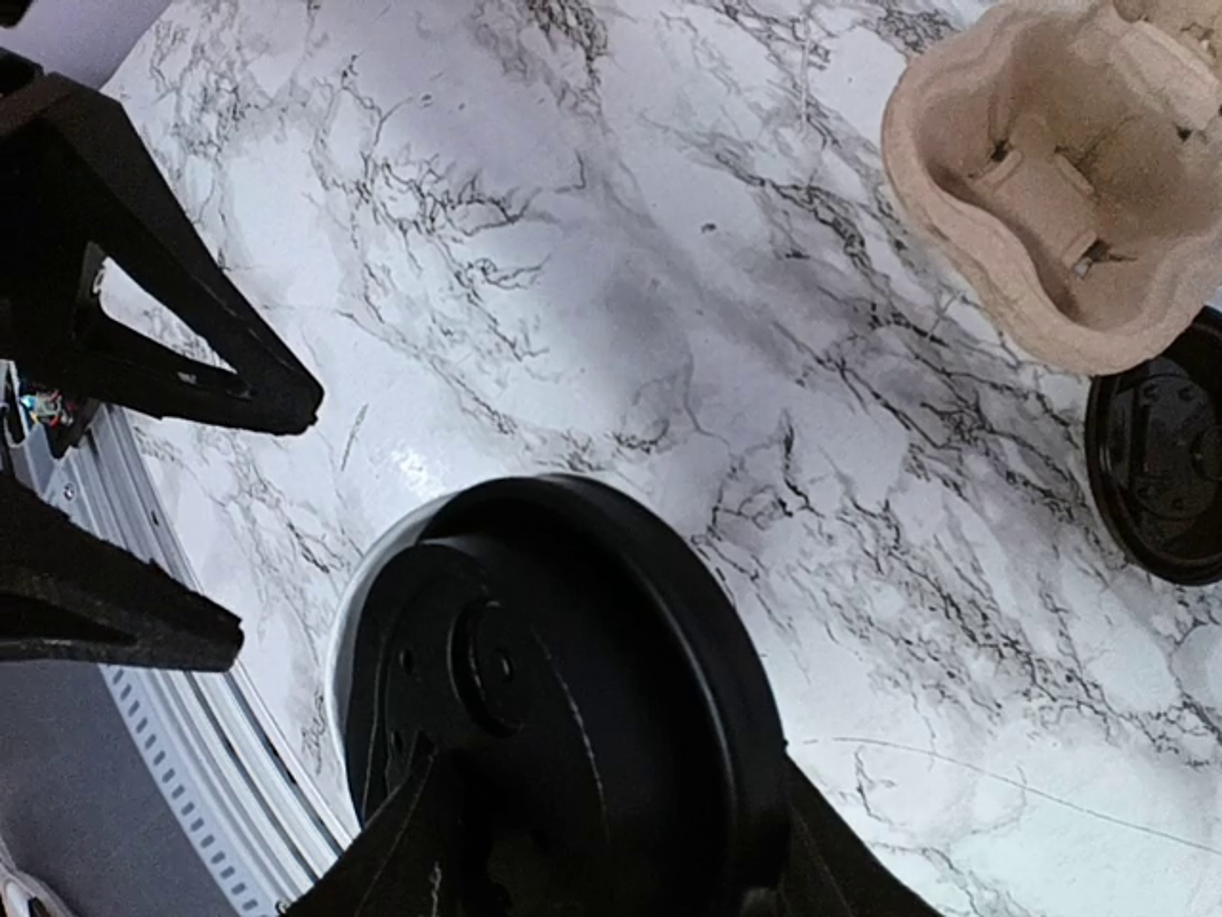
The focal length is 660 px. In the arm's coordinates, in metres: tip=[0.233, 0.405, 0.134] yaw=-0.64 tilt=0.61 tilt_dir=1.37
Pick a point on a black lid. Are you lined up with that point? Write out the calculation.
Black lid: pixel (1152, 415)
Where the gripper would land if lowered vertically: (602, 787)
Offset right in the image ~ 0.159 m
Offset up in the image ~ 0.069 m
Image right, in the arm's axes = (cos(yaw), sin(yaw)) = (cos(-0.64), sin(-0.64)) = (0.802, -0.597)
Image up, in the arm's axes = (-sin(yaw), cos(yaw)) = (0.597, 0.802)
Move = offset right * image right + offset up * image up = 0.159 * (0.802, -0.597) + 0.069 * (0.597, 0.802) = (0.169, -0.040) m
New position = tip + move = (0.233, 0.405) + (0.169, -0.040) = (0.402, 0.365) m
Length of the move = sqrt(0.169**2 + (-0.040)**2) = 0.174 m
Lined up (within 0.02 m)? 0.174 >= 0.02, so no
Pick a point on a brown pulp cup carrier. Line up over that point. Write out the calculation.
Brown pulp cup carrier: pixel (1054, 134)
Where the gripper would land if lowered vertically: (602, 787)
Offset right in the image ~ 0.134 m
Offset up in the image ~ 0.165 m
Image right, in the arm's axes = (cos(yaw), sin(yaw)) = (cos(-0.64), sin(-0.64)) = (0.802, -0.597)
Image up, in the arm's axes = (-sin(yaw), cos(yaw)) = (0.597, 0.802)
Move = offset right * image right + offset up * image up = 0.134 * (0.802, -0.597) + 0.165 * (0.597, 0.802) = (0.206, 0.052) m
New position = tip + move = (0.233, 0.405) + (0.206, 0.052) = (0.439, 0.457) m
Length of the move = sqrt(0.206**2 + 0.052**2) = 0.212 m
Lined up already (within 0.02 m)? 0.212 >= 0.02, so no
